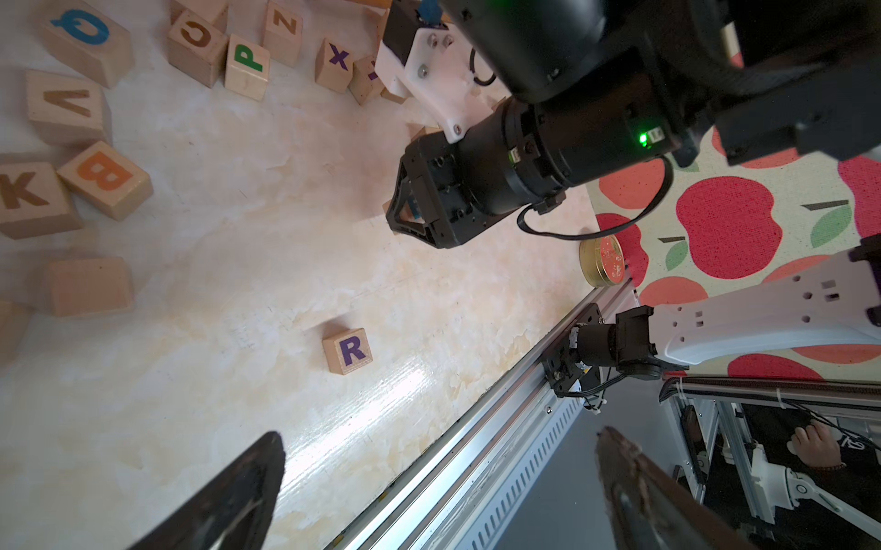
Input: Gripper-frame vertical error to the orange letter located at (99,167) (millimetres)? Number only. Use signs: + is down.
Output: -56
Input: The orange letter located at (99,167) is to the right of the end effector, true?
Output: No.
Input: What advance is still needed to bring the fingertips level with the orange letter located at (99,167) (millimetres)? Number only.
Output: 130
